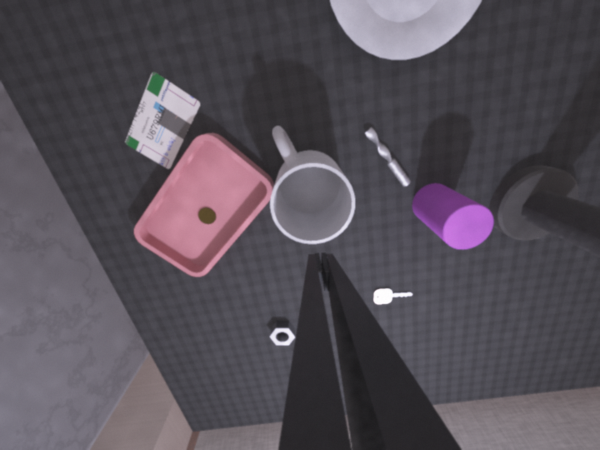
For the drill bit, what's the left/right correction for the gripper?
Right: 91 millimeters
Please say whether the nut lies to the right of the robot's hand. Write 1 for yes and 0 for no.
0
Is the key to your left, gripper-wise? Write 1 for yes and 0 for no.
0
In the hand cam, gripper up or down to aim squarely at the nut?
Down
